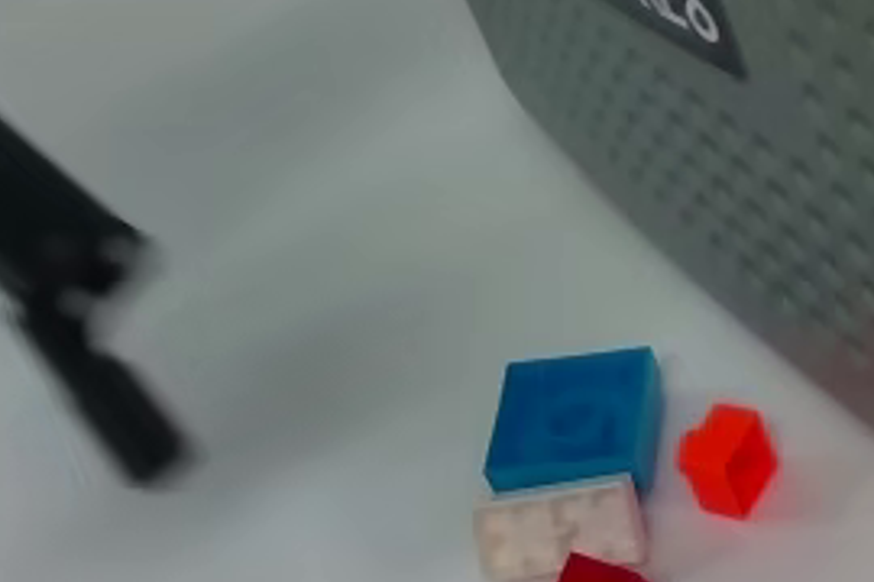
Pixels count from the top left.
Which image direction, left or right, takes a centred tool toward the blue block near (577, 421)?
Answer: right
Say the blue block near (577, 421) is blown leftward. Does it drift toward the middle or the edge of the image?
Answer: the middle
